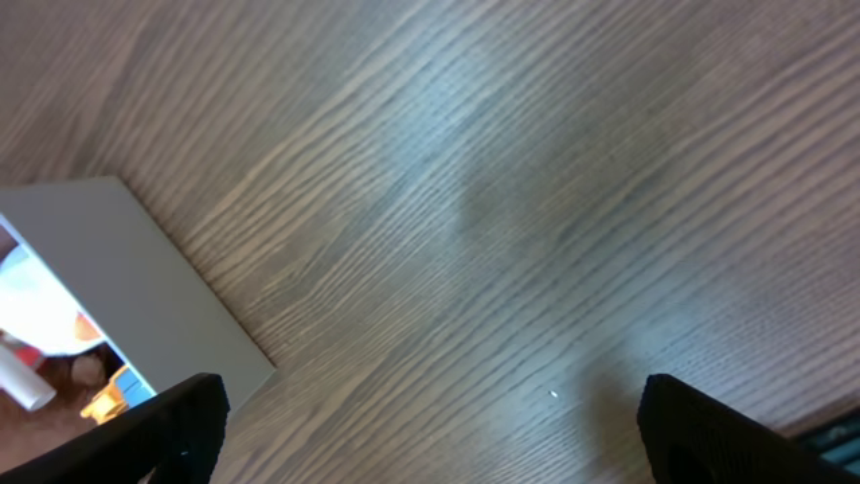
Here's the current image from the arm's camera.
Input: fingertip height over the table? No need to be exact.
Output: 20 centimeters
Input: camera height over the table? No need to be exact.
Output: 28 centimeters
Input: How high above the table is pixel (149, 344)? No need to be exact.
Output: 8 centimeters
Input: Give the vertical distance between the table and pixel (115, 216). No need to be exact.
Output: 3 centimeters
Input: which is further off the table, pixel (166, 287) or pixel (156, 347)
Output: pixel (156, 347)
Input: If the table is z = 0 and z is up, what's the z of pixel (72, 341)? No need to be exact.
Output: 7 centimeters
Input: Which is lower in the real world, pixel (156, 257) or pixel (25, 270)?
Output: pixel (156, 257)
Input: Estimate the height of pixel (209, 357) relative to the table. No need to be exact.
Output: 5 centimeters
